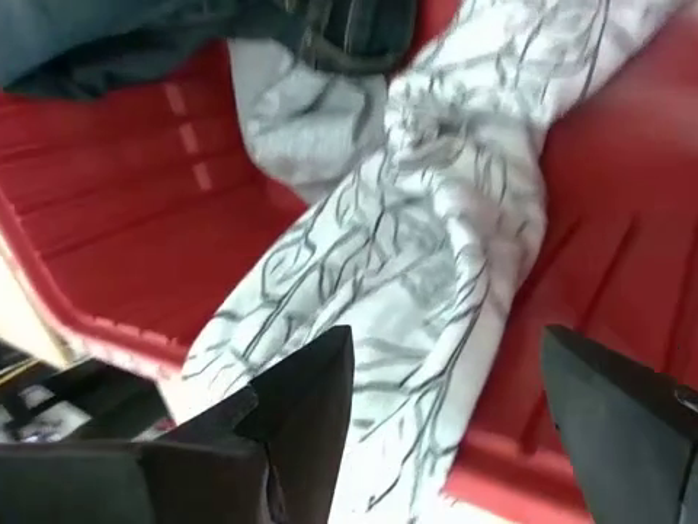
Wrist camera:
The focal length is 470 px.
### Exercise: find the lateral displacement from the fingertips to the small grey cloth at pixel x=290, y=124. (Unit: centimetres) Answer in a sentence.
The side offset from the fingertips to the small grey cloth at pixel x=290, y=124 works out to 8.9cm left.

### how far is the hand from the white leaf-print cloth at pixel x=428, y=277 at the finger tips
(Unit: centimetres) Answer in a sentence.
From the end effector fingertips to the white leaf-print cloth at pixel x=428, y=277 it is 8.0cm.

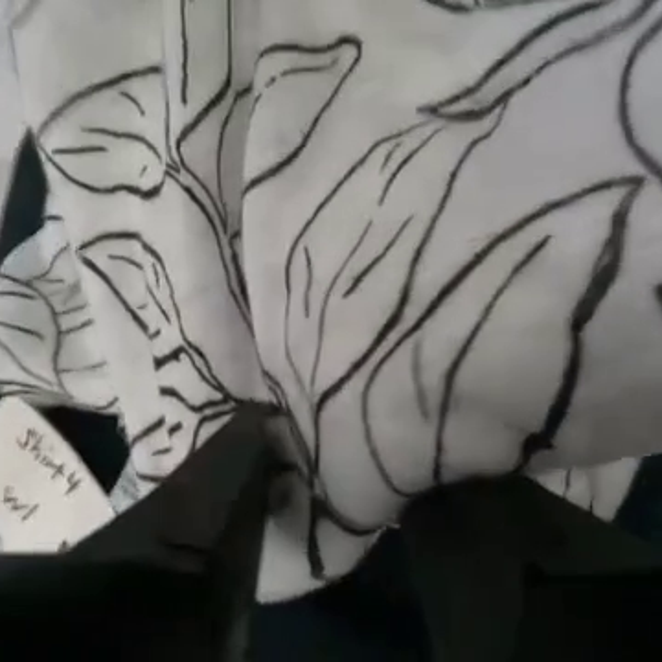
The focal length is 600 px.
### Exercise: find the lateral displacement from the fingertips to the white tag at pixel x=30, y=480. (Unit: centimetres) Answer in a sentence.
The side offset from the fingertips to the white tag at pixel x=30, y=480 works out to 8.2cm left.

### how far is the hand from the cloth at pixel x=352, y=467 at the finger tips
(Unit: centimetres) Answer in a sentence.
From the end effector fingertips to the cloth at pixel x=352, y=467 it is 2.2cm.

